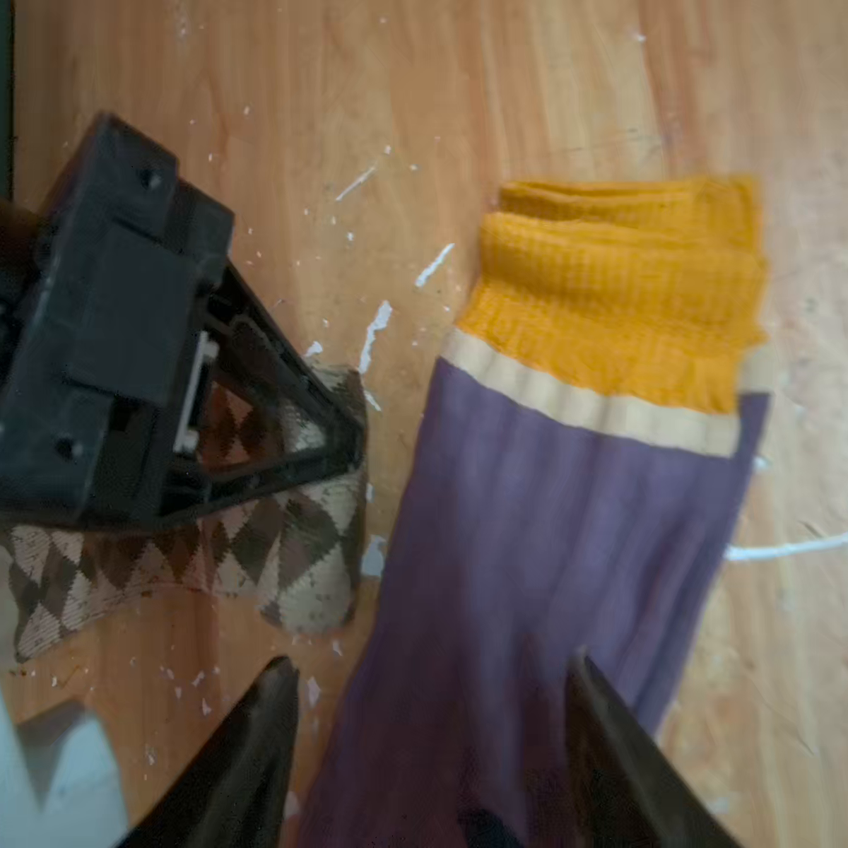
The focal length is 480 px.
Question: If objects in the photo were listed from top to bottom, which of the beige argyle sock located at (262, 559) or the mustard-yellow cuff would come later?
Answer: the beige argyle sock

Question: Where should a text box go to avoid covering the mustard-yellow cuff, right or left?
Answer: left

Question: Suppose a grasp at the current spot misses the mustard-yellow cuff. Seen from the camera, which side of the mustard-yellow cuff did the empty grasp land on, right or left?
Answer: left

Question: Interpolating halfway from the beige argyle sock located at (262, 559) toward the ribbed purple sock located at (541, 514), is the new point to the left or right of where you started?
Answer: right

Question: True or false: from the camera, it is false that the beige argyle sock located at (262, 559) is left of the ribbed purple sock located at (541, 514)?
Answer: false

